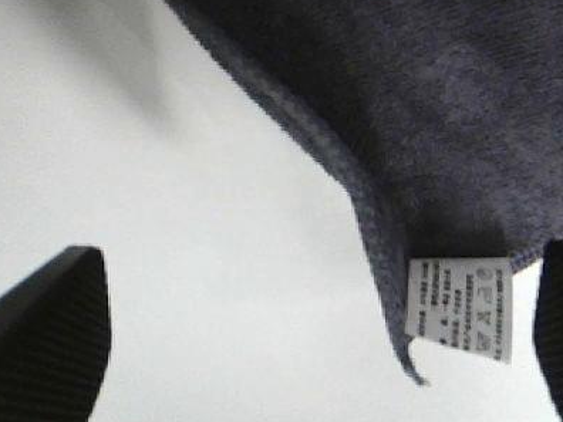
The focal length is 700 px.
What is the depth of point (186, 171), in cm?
17.5
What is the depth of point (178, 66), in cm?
16.0
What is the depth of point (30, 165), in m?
0.173
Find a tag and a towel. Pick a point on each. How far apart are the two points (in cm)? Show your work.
Tag: pixel (459, 309), depth ~ 17.4 cm
Towel: pixel (509, 13), depth ~ 15.3 cm
Offset in the image plane ~ 7.1 cm
Depth offset = 17.4 - 15.3 = 2.1 cm
Total distance = sqrt(offset in the image plane**2 + depth offset**2) = sqrt(7.1**2 + 2.1**2) = 7.4 cm
